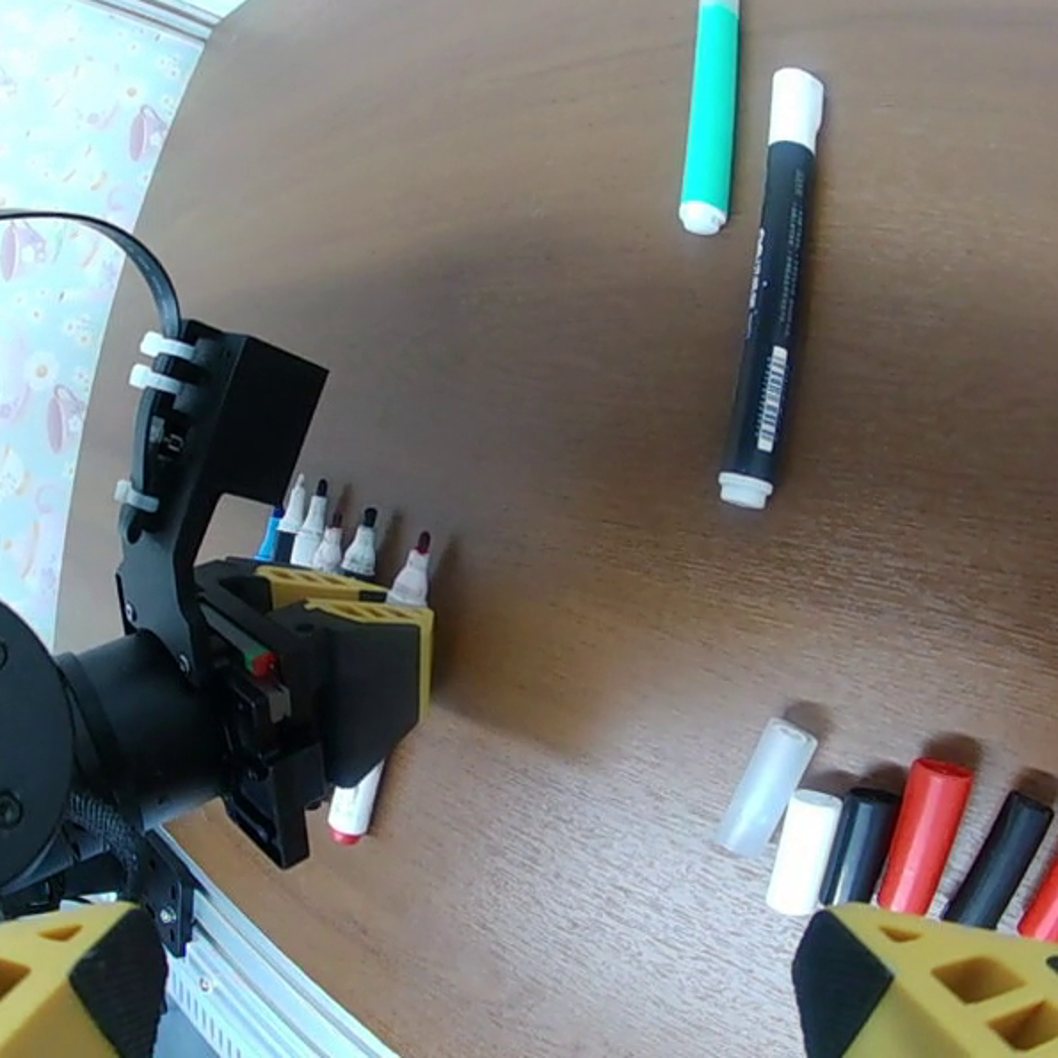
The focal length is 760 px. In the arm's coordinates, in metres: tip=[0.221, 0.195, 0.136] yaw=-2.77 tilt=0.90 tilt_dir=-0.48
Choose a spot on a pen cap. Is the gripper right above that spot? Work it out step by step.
Pen cap: at (781, 756)
Going straight down, the gripper lands at: (792, 814)
Error right in the image ≈ -0.005 m
Error up in the image ≈ 0.016 m
Image right, in the arm's axes = (cos(yaw), sin(yaw)) = (cos(-2.77), sin(-2.77)) = (-0.932, -0.363)
Image up, in the arm's axes = (-sin(yaw), cos(yaw)) = (0.363, -0.932)
Move = error right × image right + error up × image up = -0.005 × (-0.932, -0.363) + 0.016 × (0.363, -0.932) = (0.010, -0.013) m
New position = tip + move = (0.221, 0.195) + (0.010, -0.013) = (0.231, 0.182) m
Distance to move = √(0.010² + (-0.013)²) = 0.016 m
Lined up (within 0.02 m)? 0.016 < 0.02, so yes
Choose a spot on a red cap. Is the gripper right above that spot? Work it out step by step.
Red cap: at (939, 785)
Going straight down, the gripper lands at: (792, 814)
Error right in the image ≈ 0.041 m
Error up in the image ≈ 0.008 m
Image right, in the arm's axes = (cos(yaw), sin(yaw)) = (cos(-2.77), sin(-2.77)) = (-0.932, -0.363)
Image up, in the arm's axes = (-sin(yaw), cos(yaw)) = (0.363, -0.932)
Move = error right × image right + error up × image up = 0.041 × (-0.932, -0.363) + 0.008 × (0.363, -0.932) = (-0.035, -0.022) m
New position = tip + move = (0.221, 0.195) + (-0.035, -0.022) = (0.186, 0.173) m
Distance to move = √((-0.035)² + (-0.022)²) = 0.041 m
Lined up (within 0.02 m)? 0.041 ≥ 0.02, so no
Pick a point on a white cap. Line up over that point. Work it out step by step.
White cap: at (795, 95)
Going straight down, the gripper lands at: (792, 814)
Error right in the image ≈ 0.032 m
Error up in the image ≈ 0.210 m
Image right, in the arm's axes = (cos(yaw), sin(yaw)) = (cos(-2.77), sin(-2.77)) = (-0.932, -0.363)
Image up, in the arm's axes = (-sin(yaw), cos(yaw)) = (0.363, -0.932)
Move = error right × image right + error up × image up = 0.032 × (-0.932, -0.363) + 0.210 × (0.363, -0.932) = (0.046, -0.207) m
New position = tip + move = (0.221, 0.195) + (0.046, -0.207) = (0.267, -0.012) m
Distance to move = √(0.046² + (-0.207)²) = 0.212 m
Lined up before the move (within 0.02 m)? 0.212 ≥ 0.02, so no
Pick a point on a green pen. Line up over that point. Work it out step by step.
Green pen: at (717, 31)
Going straight down, the gripper lands at: (792, 814)
Error right in the image ≈ 0.014 m (measured in the arm's xy plane; from this camera angle, the point appears left of the landing spot)
Error up in the image ≈ 0.253 m
Image right, in the arm's axes = (cos(yaw), sin(yaw)) = (cos(-2.77), sin(-2.77)) = (-0.932, -0.363)
Image up, in the arm's axes = (-sin(yaw), cos(yaw)) = (0.363, -0.932)
Move = error right × image right + error up × image up = 0.014 × (-0.932, -0.363) + 0.253 × (0.363, -0.932) = (0.079, -0.241) m
New position = tip + move = (0.221, 0.195) + (0.079, -0.241) = (0.300, -0.046) m
Distance to move = √(0.079² + (-0.241)²) = 0.254 m
Lined up before the move (within 0.02 m)? 0.254 ≥ 0.02, so no
